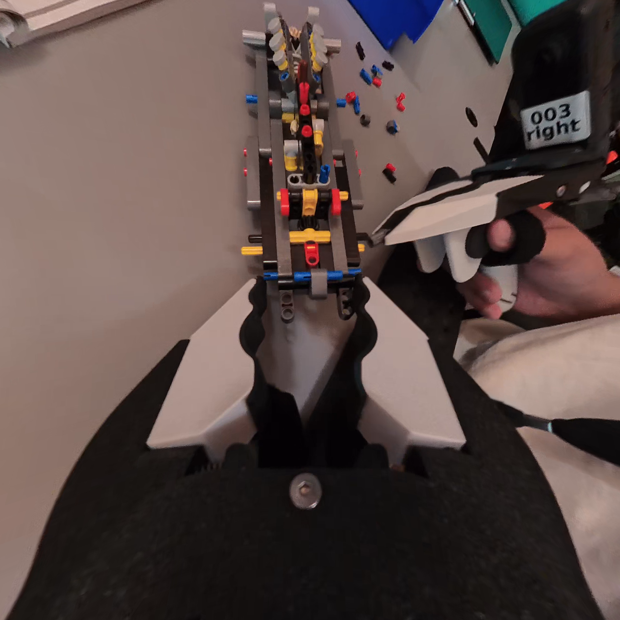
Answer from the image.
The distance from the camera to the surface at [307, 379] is 17 cm.
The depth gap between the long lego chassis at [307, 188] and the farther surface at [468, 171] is 24 cm.
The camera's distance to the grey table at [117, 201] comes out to 14 cm.
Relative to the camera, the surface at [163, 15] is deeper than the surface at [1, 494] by 7 cm.
